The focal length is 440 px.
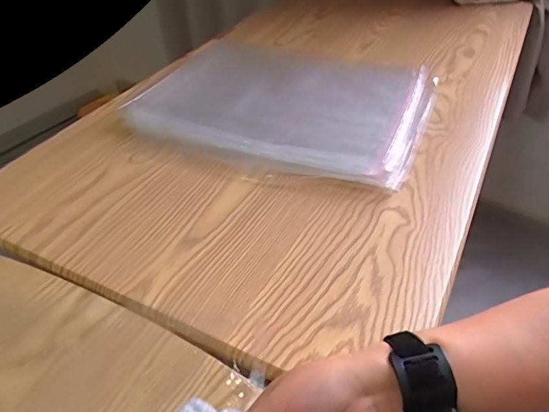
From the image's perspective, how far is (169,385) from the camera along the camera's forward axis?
373mm

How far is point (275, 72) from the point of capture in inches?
30.56

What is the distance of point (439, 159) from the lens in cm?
59.1

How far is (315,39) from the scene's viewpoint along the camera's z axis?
34.53 inches

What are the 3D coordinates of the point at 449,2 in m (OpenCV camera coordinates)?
(0.438, -0.508, 1.090)

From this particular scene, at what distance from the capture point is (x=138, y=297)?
17.28 inches

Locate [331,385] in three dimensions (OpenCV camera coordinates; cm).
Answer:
(3.7, 11.6, 28.0)

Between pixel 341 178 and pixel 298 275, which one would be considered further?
pixel 341 178

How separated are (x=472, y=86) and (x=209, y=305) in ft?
1.938

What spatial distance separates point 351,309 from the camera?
41.5 centimetres

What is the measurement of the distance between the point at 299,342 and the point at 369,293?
88 mm

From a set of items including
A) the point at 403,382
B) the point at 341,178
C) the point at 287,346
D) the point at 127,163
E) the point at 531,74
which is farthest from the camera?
the point at 531,74

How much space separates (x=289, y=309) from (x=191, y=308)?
3.74 inches

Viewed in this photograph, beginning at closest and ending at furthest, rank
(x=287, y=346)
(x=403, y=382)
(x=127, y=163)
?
(x=403, y=382) < (x=287, y=346) < (x=127, y=163)

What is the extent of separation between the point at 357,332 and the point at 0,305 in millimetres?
356

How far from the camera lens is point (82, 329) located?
0.422 metres

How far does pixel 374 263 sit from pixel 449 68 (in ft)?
1.619

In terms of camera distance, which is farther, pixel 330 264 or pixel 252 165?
pixel 252 165

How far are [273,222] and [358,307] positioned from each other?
144 millimetres

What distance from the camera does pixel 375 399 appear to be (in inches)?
11.08

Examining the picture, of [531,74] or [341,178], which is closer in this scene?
[341,178]

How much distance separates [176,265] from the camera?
1.532ft

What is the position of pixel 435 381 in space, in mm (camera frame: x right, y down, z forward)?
(102, 112, 274)
